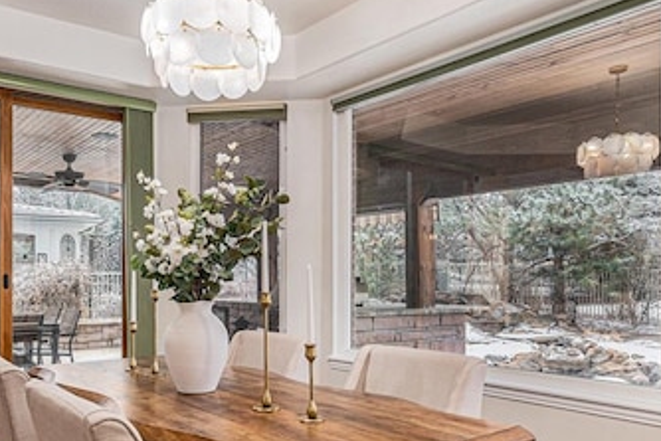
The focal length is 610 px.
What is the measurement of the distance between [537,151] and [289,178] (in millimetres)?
1693

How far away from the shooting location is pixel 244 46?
2336 millimetres

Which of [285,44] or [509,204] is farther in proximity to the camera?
[285,44]

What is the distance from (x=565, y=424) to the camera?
9.12ft

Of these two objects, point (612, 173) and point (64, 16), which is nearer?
point (612, 173)

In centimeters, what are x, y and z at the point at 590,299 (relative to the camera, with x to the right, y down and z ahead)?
(120, 38, 286)

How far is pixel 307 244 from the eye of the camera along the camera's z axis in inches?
164

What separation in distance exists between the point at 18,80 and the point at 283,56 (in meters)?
1.62

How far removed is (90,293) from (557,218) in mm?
2965

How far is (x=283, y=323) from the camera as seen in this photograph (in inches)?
164

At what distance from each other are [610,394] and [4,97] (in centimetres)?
373

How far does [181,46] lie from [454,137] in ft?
6.03

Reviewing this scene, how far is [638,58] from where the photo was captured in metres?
2.84

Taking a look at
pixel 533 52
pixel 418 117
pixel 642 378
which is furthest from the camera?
pixel 418 117

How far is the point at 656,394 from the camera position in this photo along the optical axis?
2.57 meters

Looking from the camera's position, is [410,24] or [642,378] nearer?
[642,378]

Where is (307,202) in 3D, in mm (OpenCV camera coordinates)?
(-162, -109, 4182)

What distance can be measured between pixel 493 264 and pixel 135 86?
246 centimetres

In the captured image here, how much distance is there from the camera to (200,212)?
2.04m

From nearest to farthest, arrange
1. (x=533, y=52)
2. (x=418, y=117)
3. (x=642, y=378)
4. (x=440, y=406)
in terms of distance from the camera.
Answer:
1. (x=440, y=406)
2. (x=642, y=378)
3. (x=533, y=52)
4. (x=418, y=117)

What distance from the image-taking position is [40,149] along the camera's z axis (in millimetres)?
3948

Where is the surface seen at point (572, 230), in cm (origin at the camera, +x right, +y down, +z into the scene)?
(114, 6, 296)

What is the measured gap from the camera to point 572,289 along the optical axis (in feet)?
9.62
